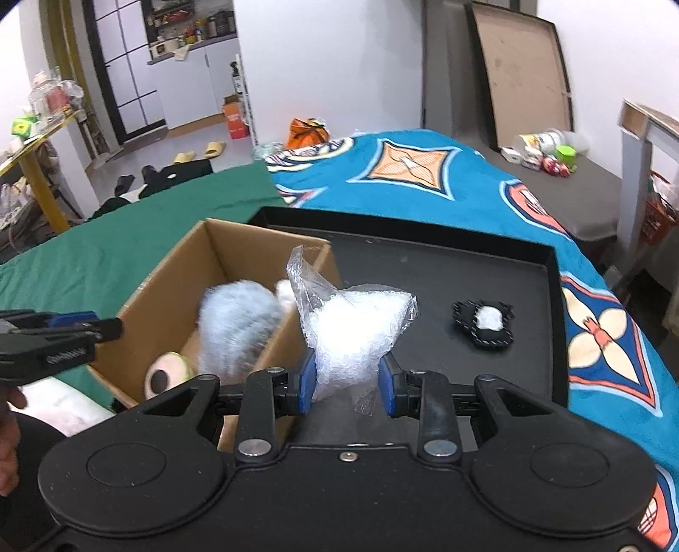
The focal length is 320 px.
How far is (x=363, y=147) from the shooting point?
62.2 centimetres

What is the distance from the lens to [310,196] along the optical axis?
519mm

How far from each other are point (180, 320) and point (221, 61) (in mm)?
2559

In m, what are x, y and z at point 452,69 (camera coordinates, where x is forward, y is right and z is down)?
(0.613, 0.251, -0.511)

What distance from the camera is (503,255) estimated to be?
1.201 feet

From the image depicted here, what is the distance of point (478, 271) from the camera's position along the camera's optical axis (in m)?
0.358

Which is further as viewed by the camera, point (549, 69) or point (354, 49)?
point (354, 49)

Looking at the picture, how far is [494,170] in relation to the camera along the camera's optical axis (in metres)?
0.529

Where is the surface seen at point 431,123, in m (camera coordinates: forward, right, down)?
(1.551, 0.457, -0.861)

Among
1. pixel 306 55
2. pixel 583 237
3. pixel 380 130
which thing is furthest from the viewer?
pixel 380 130

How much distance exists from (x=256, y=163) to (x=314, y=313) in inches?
23.14

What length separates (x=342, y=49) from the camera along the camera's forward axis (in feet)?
4.026

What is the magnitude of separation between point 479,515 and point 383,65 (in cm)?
173.2

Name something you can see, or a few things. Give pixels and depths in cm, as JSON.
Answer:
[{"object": "cup", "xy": [565, 153], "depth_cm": 59.1}, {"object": "black tray", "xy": [425, 272], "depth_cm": 36.7}, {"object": "blue patterned blanket", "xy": [446, 187], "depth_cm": 50.2}]

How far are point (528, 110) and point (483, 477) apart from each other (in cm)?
91.4

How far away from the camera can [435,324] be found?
0.318 m

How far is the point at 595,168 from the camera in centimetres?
63.1

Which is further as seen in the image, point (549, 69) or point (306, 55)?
point (306, 55)
